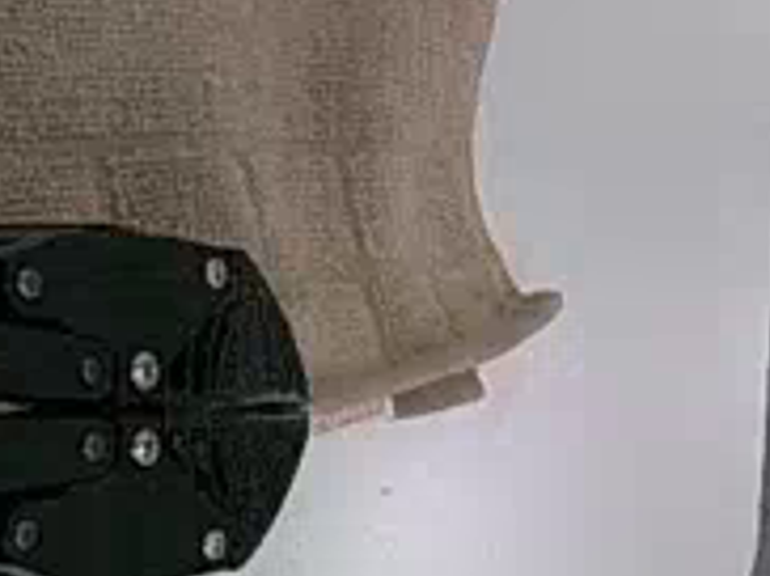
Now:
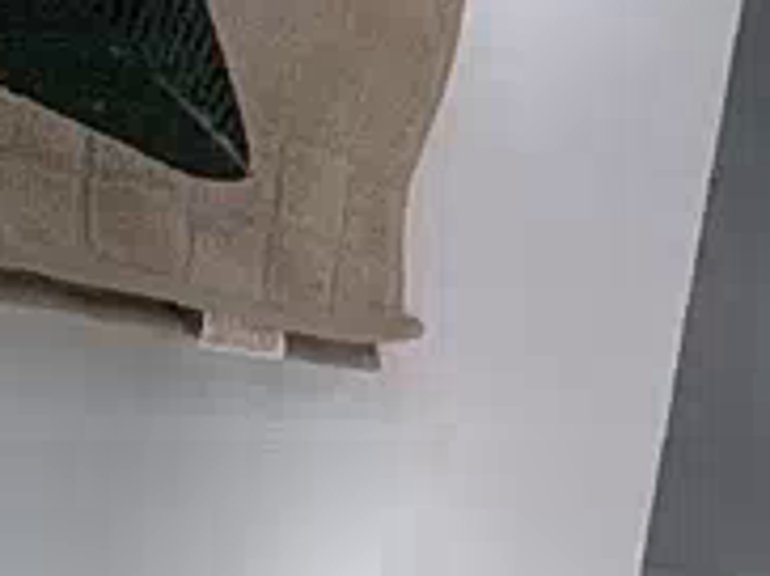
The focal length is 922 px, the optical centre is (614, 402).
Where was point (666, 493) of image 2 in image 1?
hidden
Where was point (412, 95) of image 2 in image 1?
[476, 29]
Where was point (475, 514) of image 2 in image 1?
[610, 485]
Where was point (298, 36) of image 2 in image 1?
out of view
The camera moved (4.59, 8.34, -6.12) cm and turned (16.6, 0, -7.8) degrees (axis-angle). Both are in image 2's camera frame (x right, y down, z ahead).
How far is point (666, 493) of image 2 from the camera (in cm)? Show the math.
Same point in image 1: hidden, so can't triangulate
Estimated depth ~ 181.4 cm
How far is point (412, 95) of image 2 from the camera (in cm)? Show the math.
Same point in image 1: (476, 29)
Lens distortion: small
With the camera's turn undone = (476, 29) rotated by (-16.6, 0, 7.8) degrees = (517, 300)
Parallax in y = 300 - 95 = 205 px
Pixels from centre = 300 - 402 = -102 px
Depth = (focal length * move down - pixels from centre * move ahead) / parallax = (922 * 8.34 - (-102) * (-6.12)) / 205 = (7689.48 - 624.24) / 205 = 7065.24 / 205 = 34.5 cm
